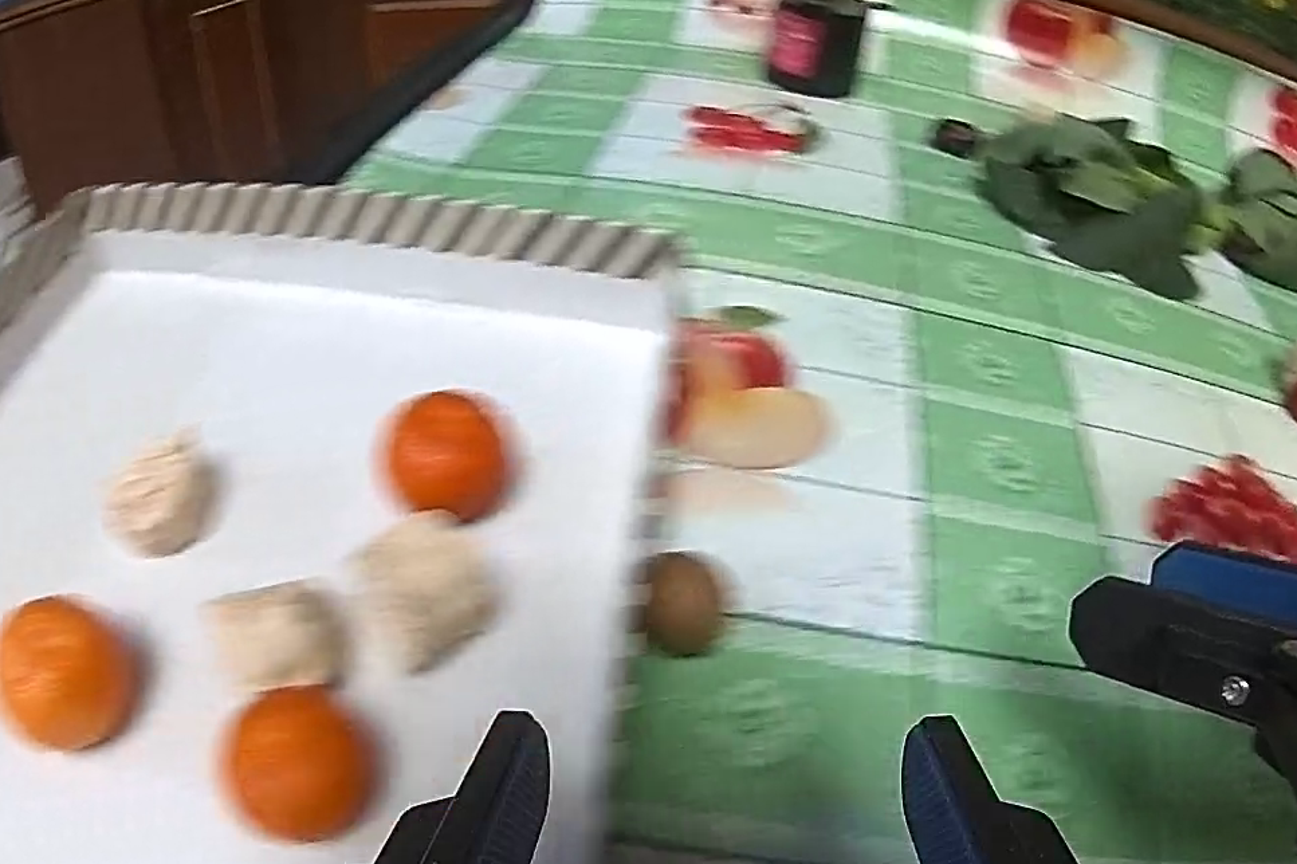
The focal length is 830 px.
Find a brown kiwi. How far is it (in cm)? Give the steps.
Location: (682, 601)
Edge pixels: (680, 658), (691, 554)
Apparent span = √((691 - 680)² + (658 - 554)²) = 105 px
Real span ≈ 2.4 cm
Distance from the camera = focal length · real span / apparent span = 830 · 2.4 / 105 = 19.0 cm
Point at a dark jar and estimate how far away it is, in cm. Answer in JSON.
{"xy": [813, 38], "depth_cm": 39.1}
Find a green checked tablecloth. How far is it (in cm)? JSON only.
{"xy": [1001, 467], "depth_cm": 24.3}
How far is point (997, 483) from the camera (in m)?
0.238
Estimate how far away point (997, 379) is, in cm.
27.1
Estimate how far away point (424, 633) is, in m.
0.163
